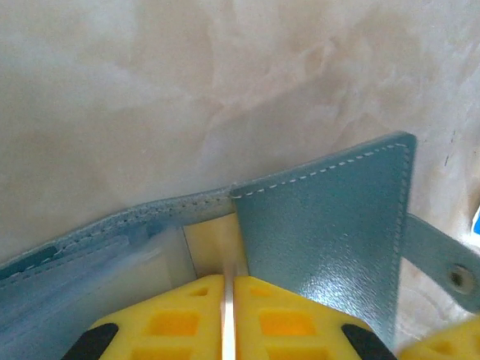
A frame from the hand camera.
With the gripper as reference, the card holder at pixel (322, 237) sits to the right.
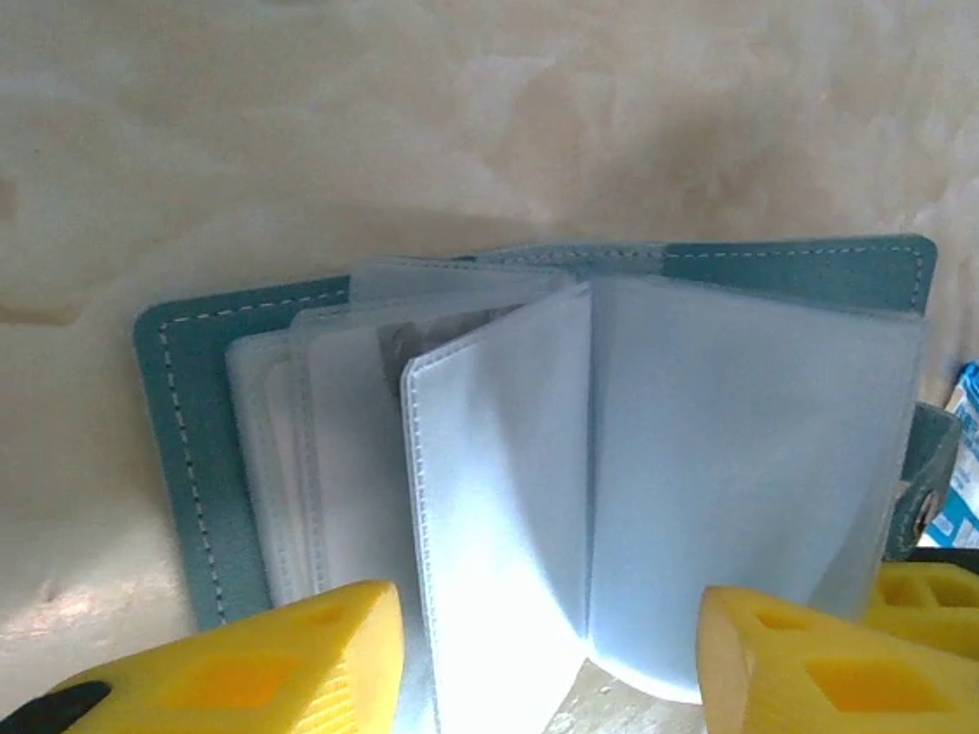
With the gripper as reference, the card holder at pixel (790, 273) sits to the right.
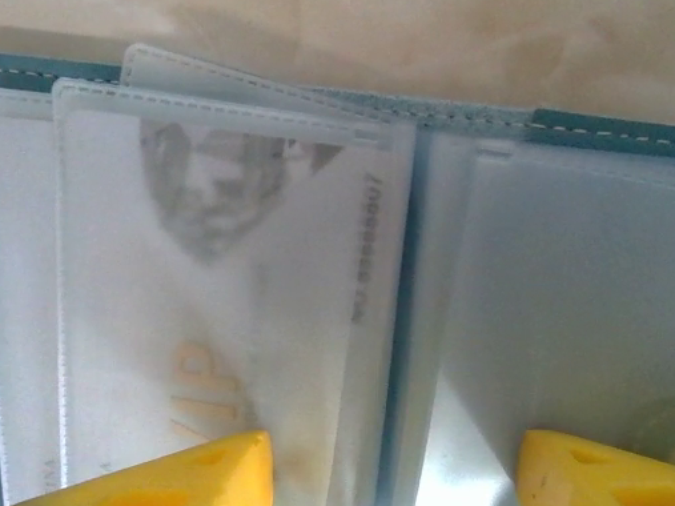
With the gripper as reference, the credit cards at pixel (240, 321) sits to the left.
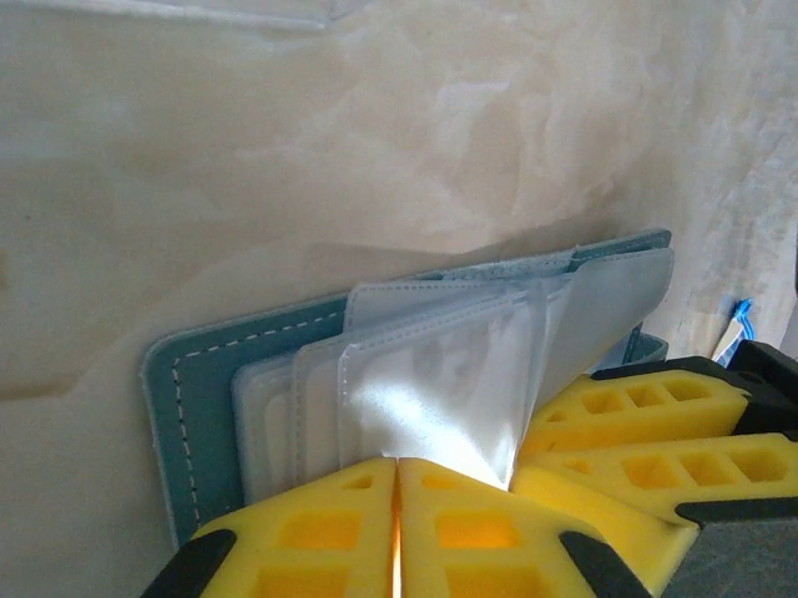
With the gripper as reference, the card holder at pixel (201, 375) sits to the left.
